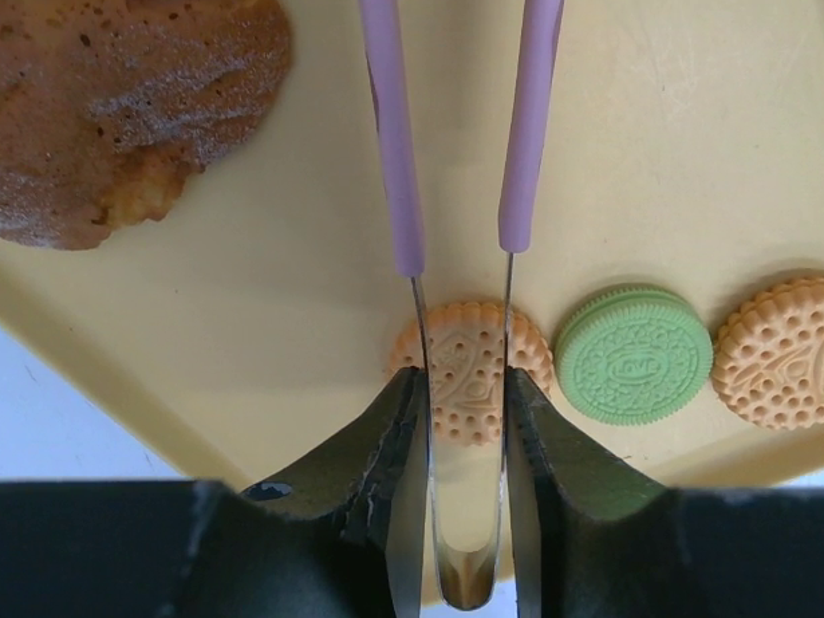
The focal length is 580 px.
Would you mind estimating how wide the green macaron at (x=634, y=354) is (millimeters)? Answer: It's about 43 mm across.
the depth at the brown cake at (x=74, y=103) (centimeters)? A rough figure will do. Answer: 12 cm from the camera.
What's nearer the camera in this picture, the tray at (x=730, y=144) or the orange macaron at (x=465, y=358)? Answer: That would be the tray.
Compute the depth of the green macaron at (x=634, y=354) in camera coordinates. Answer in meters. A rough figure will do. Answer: The green macaron at (x=634, y=354) sits about 0.16 m away.
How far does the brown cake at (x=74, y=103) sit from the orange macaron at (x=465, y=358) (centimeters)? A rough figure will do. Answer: Estimated: 11 cm.
